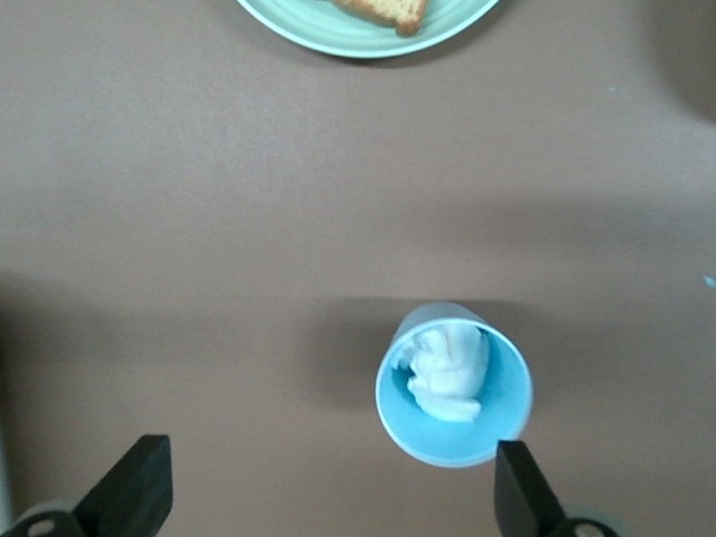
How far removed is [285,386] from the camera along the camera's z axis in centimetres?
36.5

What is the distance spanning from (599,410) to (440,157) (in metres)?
0.194

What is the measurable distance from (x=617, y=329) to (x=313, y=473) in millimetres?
220

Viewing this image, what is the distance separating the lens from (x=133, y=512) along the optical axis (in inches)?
5.06

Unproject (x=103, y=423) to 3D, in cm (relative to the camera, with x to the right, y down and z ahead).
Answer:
(-17.3, 10.6, 37.8)

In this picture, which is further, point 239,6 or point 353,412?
point 353,412

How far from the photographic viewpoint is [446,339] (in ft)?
1.030

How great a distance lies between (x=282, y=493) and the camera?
0.379 m

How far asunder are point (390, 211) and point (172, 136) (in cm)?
14.2

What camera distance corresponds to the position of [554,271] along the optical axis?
1.119 feet

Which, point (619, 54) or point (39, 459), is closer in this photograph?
point (619, 54)

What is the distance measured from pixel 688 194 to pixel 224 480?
352 mm

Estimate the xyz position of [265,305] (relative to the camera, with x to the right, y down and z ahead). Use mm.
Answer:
(-59, 24, 356)

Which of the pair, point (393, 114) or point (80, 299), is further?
point (80, 299)

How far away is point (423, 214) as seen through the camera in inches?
13.39

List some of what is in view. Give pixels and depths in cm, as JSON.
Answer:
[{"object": "greyer cup", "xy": [456, 386], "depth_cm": 31.5}]

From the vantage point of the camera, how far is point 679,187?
0.327m

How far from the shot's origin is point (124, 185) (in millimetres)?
348
